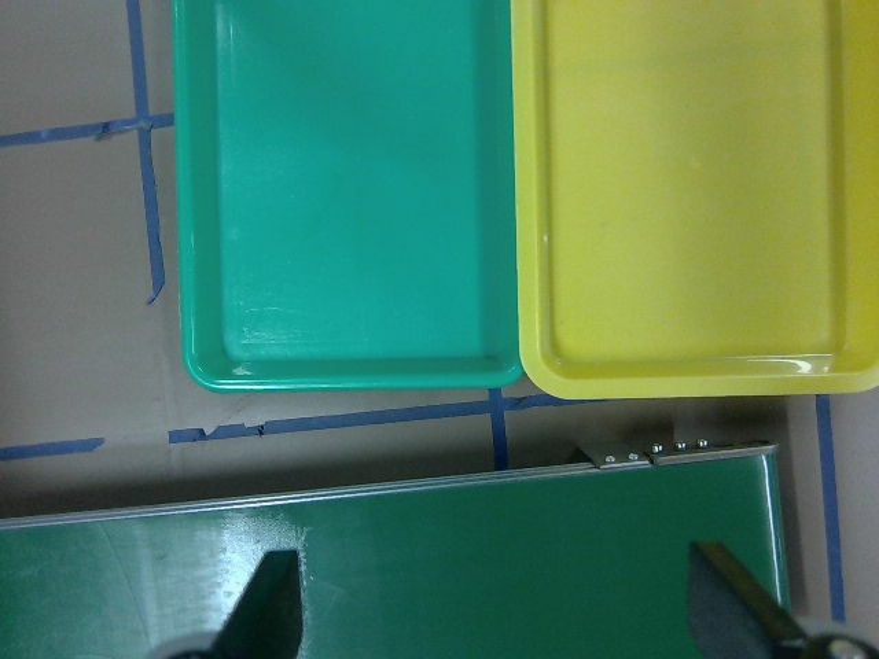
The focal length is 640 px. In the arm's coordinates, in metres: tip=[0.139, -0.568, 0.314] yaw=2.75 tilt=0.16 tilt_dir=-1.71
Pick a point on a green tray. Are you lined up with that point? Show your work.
Green tray: at (345, 192)
Spot straight below the gripper: (478, 423)
Offset right in the picture ≈ -0.093 m
Offset up in the picture ≈ 0.174 m
Picture right, in the arm's axes = (cos(yaw), sin(yaw)) = (cos(2.75), sin(2.75)) = (-0.924, 0.382)
Picture up, in the arm's axes = (-sin(yaw), cos(yaw)) = (-0.382, -0.924)
Move = offset right · picture right + offset up · picture up = -0.093 · (-0.924, 0.382) + 0.174 · (-0.382, -0.924) = (0.019, -0.196) m
Target = tip + move = (0.139, -0.568) + (0.019, -0.196) = (0.158, -0.764) m
Distance to move = √(0.019² + (-0.196)²) = 0.197 m
Lined up (within 0.02 m)? 0.197 ≥ 0.02, so no
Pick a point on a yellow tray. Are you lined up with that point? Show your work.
Yellow tray: at (687, 192)
Spot straight below the gripper: (478, 423)
Offset right in the picture ≈ 0.156 m
Offset up in the picture ≈ 0.165 m
Picture right, in the arm's axes = (cos(yaw), sin(yaw)) = (cos(2.75), sin(2.75)) = (-0.924, 0.382)
Picture up, in the arm's axes = (-sin(yaw), cos(yaw)) = (-0.382, -0.924)
Move = offset right · picture right + offset up · picture up = 0.156 · (-0.924, 0.382) + 0.165 · (-0.382, -0.924) = (-0.207, -0.093) m
Target = tip + move = (0.139, -0.568) + (-0.207, -0.093) = (-0.068, -0.661) m
Distance to move = √((-0.207)² + (-0.093)²) = 0.227 m
Lined up (within 0.02 m)? 0.227 ≥ 0.02, so no
